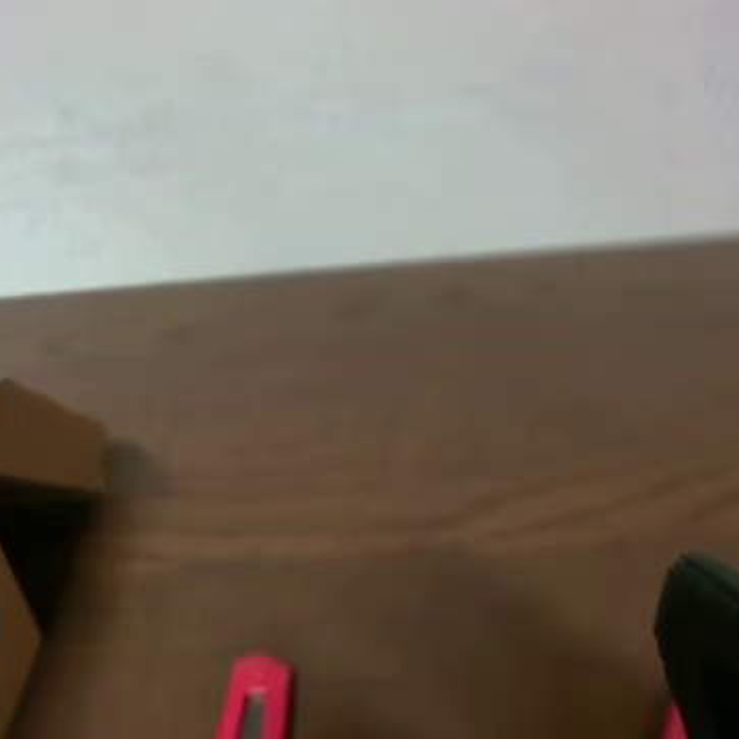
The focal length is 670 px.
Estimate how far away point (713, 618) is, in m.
0.080
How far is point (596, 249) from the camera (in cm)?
59.9
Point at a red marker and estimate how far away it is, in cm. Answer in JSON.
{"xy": [257, 709], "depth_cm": 25.4}
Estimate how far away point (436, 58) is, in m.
0.513
